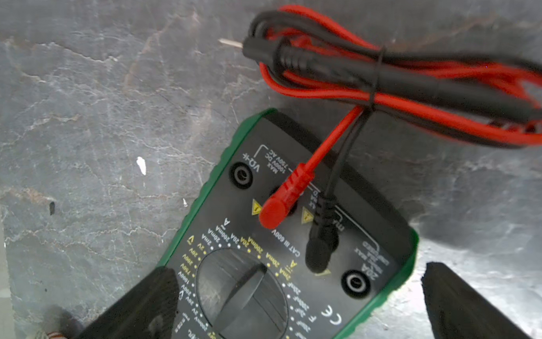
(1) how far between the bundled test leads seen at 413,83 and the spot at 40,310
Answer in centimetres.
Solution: around 32.9 centimetres
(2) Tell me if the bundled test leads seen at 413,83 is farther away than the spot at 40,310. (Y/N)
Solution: N
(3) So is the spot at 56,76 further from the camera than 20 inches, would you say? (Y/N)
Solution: N
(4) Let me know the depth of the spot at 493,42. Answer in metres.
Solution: around 0.078 metres
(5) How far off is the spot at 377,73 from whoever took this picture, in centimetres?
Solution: around 7.4 centimetres
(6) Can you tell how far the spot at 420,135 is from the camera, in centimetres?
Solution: around 9.6 centimetres
